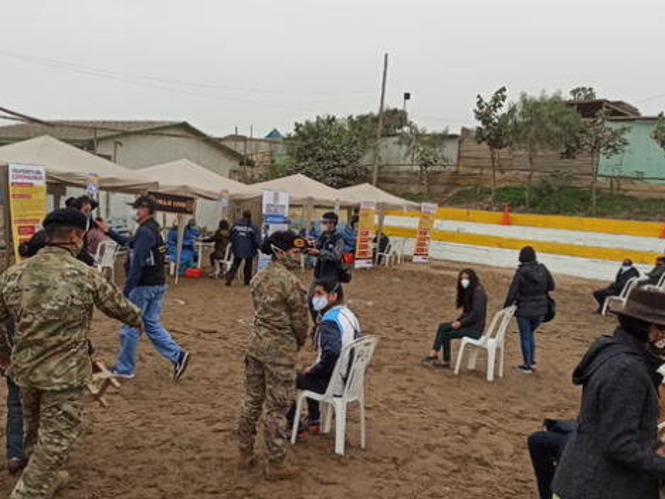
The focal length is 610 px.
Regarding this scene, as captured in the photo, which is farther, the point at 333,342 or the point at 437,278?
the point at 437,278

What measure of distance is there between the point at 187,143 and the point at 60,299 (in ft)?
71.8

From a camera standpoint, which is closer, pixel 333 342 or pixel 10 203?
pixel 333 342

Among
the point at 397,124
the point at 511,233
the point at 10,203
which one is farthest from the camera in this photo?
the point at 397,124

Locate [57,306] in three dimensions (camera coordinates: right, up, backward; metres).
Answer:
(-1.36, -0.28, -2.92)

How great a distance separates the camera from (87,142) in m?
20.0

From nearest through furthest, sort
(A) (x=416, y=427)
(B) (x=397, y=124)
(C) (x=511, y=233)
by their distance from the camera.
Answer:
(A) (x=416, y=427) < (C) (x=511, y=233) < (B) (x=397, y=124)

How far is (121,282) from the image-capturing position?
12688mm

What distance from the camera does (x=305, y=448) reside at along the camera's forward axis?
4.56 m

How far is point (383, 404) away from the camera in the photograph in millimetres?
5858

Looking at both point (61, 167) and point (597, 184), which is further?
point (597, 184)

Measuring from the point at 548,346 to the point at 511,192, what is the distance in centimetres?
1805

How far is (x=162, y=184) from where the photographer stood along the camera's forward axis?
13.3m

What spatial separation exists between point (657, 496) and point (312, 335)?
5693mm

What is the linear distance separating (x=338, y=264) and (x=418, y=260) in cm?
1364

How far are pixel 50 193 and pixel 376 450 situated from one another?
14.3 m

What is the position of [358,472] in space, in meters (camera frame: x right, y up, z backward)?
(0.18, -1.56, -4.25)

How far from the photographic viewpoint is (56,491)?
350 cm

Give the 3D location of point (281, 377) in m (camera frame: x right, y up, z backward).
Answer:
(-0.33, -0.81, -3.83)

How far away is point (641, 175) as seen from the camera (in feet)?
78.9

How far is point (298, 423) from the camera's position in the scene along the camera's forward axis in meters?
4.61

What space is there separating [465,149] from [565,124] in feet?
17.9

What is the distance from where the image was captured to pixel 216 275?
46.9 feet
